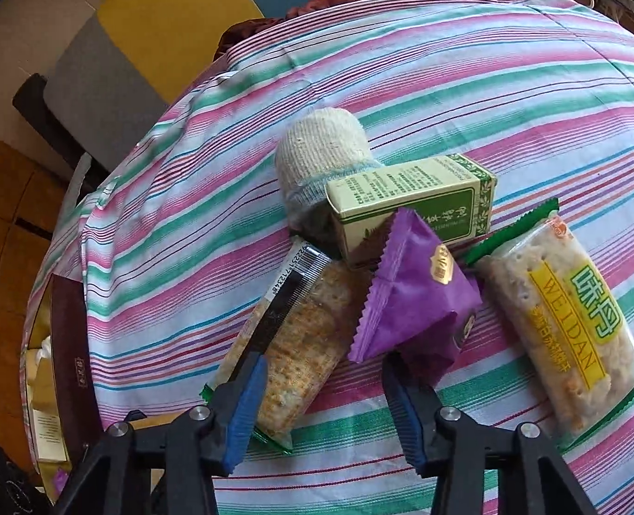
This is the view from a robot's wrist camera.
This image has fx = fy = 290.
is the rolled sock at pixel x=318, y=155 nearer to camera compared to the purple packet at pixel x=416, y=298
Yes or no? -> no
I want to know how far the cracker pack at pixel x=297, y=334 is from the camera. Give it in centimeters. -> roughly 11.9cm
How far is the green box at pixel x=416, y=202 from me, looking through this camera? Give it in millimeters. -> roughly 102mm
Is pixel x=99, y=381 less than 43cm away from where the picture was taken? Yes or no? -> yes
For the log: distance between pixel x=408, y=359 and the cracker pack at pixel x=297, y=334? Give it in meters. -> roughly 0.048m
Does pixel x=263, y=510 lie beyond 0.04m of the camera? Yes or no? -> yes
